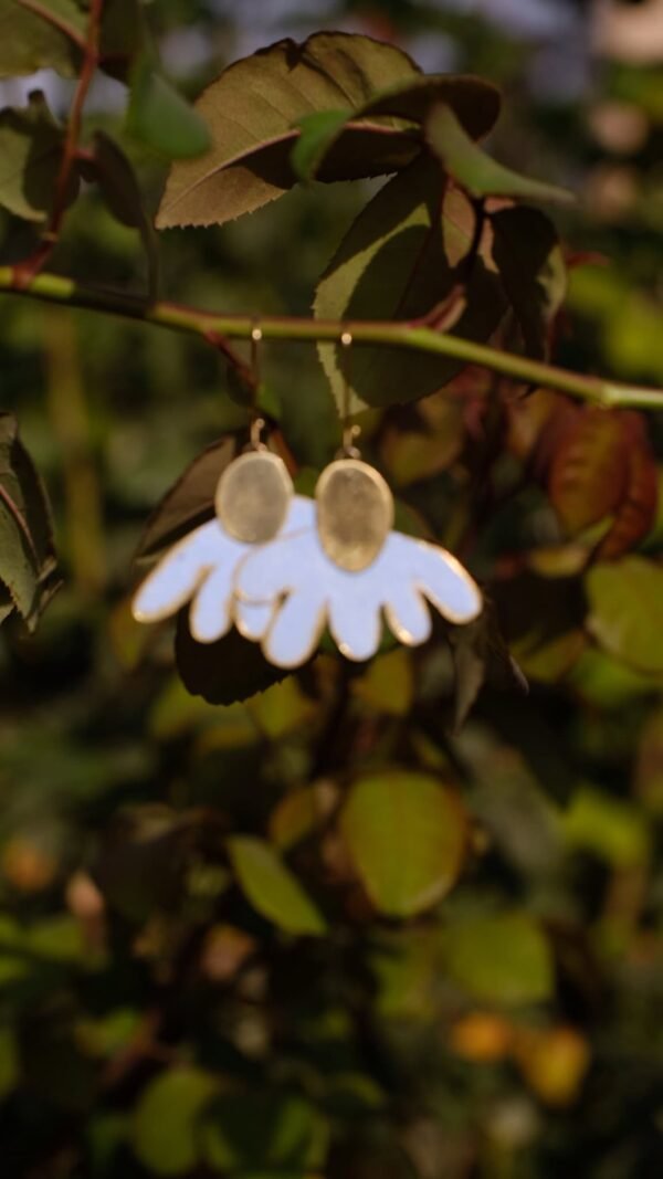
(1) Tell me how far it is between the leaf at [273, 120] and the brass oval disc at [353, 513]. Use centimetres. Format: JSON
Solution: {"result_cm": 7.4}
(2) For the reddish brown leaf at [633, 493] and the gold ear wire at [347, 392], which is farther from the camera? Format: JSON
Solution: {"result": "reddish brown leaf"}
(3) I'd like the distance from the camera to the surface at [517, 234]. Use centimetres. Format: JSON
Solution: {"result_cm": 41.0}
